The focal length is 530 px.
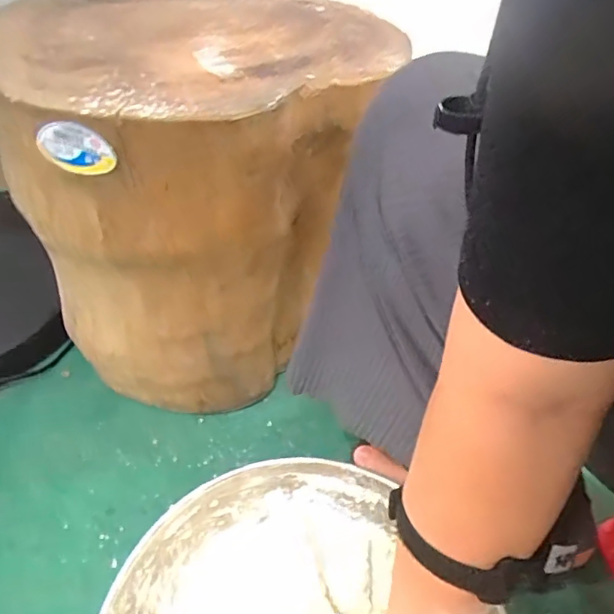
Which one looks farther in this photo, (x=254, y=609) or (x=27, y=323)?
(x=27, y=323)

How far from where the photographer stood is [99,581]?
19.36 inches

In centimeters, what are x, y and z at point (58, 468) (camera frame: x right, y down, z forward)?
(-27.1, 17.5, 58.0)

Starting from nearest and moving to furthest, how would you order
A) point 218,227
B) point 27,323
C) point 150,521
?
point 218,227
point 150,521
point 27,323

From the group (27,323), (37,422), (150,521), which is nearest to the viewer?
(150,521)

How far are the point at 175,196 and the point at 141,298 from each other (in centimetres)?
13.1

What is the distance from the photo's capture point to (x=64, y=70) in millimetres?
443

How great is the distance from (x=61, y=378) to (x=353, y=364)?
0.378m

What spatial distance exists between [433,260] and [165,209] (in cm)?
22.1

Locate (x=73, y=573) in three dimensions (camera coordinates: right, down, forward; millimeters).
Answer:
(-218, 248, 500)

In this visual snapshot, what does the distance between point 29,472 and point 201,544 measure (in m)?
0.220

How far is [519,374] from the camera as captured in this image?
232 millimetres

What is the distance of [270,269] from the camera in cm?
53.3

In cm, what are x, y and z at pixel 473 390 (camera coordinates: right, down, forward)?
(7.8, 3.9, 25.1)

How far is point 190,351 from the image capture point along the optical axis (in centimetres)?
56.9

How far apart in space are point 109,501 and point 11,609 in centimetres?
11.8

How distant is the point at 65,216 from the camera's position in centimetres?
45.1

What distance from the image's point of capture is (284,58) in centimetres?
48.1

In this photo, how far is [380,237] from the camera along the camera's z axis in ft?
1.312

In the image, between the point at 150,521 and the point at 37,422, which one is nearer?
the point at 150,521

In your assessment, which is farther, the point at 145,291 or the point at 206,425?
the point at 206,425

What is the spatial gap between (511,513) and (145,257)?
0.353m

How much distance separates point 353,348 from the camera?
504mm
